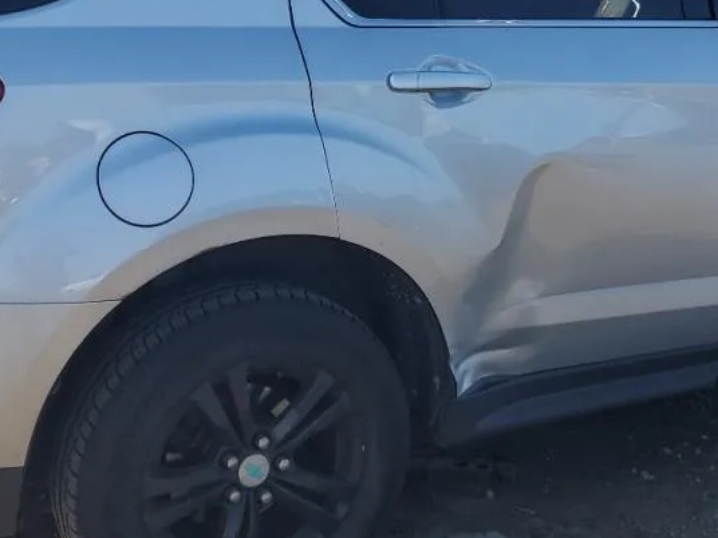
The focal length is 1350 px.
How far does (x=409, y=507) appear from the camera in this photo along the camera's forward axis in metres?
3.72

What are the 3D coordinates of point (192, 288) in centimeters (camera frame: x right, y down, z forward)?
(-35, 4, 287)

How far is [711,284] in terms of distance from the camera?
140 inches

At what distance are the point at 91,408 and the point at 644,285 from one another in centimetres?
146

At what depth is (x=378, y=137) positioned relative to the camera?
9.69 ft

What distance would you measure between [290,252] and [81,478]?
65cm

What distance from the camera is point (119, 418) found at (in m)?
2.77

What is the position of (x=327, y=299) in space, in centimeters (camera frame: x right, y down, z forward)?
(-7, 7, 302)

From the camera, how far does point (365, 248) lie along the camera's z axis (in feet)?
9.82

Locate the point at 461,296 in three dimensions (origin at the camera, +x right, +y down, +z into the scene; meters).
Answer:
(0.24, 0.06, 3.16)

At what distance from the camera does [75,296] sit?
2.67 m

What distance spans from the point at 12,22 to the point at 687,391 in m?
1.97

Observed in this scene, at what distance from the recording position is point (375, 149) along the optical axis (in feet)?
9.67

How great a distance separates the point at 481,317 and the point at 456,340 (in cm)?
8

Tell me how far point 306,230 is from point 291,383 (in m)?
0.37

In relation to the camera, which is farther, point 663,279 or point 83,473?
point 663,279

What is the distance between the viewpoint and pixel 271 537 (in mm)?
3141

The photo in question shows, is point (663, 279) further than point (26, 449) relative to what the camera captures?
Yes

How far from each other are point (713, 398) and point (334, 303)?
6.12 feet

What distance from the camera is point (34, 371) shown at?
269cm

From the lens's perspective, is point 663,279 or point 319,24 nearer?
point 319,24
